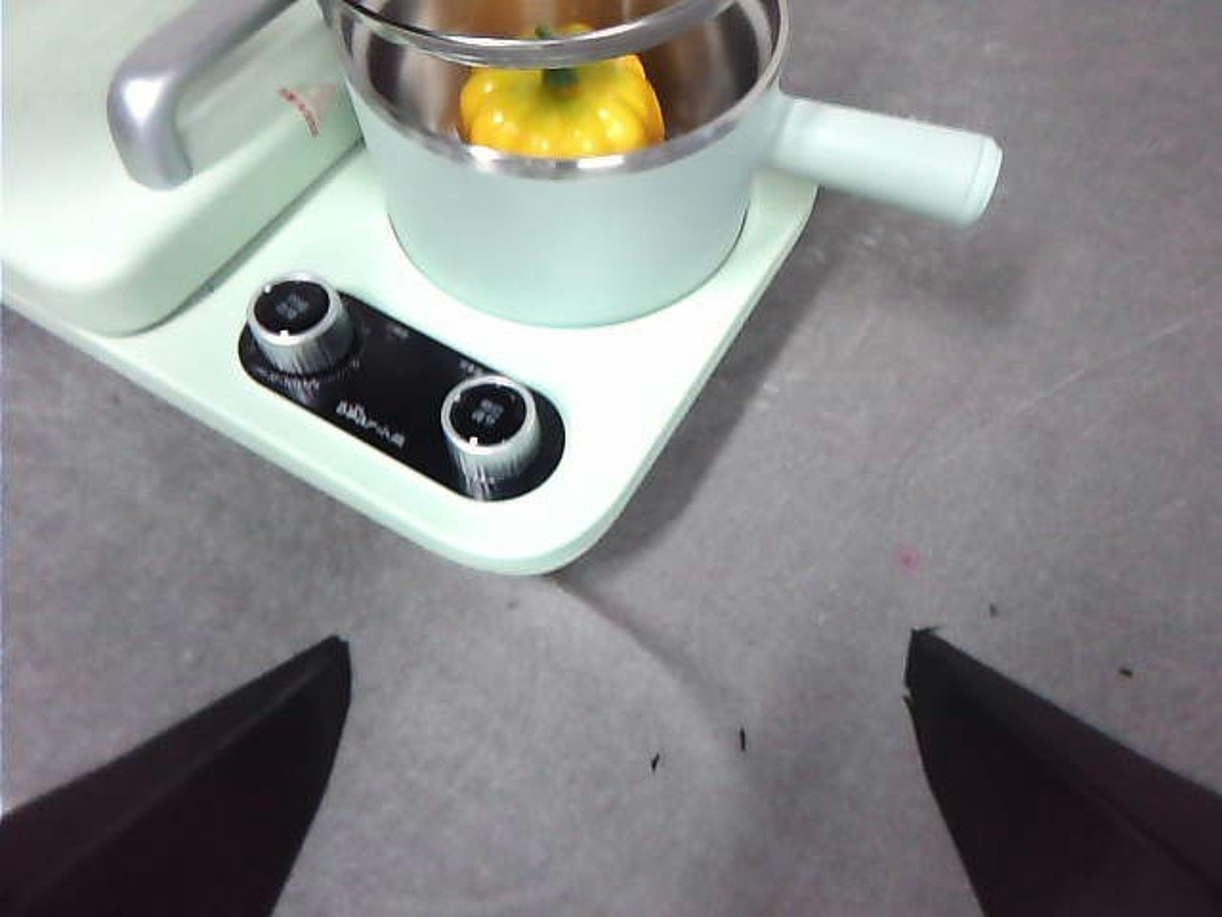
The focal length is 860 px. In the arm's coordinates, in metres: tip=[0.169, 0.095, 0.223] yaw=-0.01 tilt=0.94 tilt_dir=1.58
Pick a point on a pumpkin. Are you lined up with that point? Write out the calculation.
Pumpkin: pixel (564, 106)
Spot straight below the gripper: (639, 864)
Error right in the picture: about -0.026 m
Error up in the picture: about 0.246 m
Picture right, in the arm's axes = (cos(yaw), sin(yaw)) = (cos(-0.01), sin(-0.01)) = (1.000, -0.010)
Picture up, in the arm's axes = (-sin(yaw), cos(yaw)) = (0.010, 1.000)
Move = error right * picture right + error up * picture up = -0.026 * (1.000, -0.010) + 0.246 * (0.010, 1.000) = (-0.024, 0.246) m
Target = tip + move = (0.169, 0.095) + (-0.024, 0.246) = (0.145, 0.341) m
Length of the move = sqrt((-0.024)^2 + 0.246^2) = 0.247 m
Lined up (within 0.02 m)? 0.247 >= 0.02, so no
